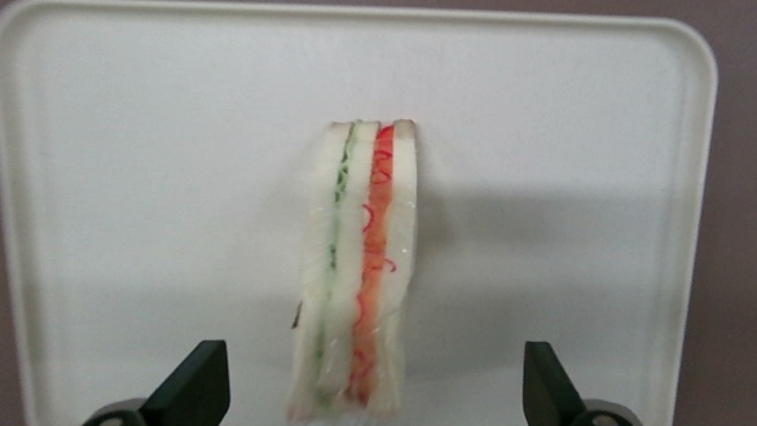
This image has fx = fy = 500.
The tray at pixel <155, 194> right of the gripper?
nope
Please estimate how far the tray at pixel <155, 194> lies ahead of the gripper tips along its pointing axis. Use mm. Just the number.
119
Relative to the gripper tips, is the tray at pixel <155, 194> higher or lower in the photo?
higher
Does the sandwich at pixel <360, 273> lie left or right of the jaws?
left
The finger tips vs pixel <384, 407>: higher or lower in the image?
higher
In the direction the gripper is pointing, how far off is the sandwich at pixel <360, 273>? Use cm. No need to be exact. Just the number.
5
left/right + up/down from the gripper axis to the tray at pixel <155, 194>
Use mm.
left 131, up 30
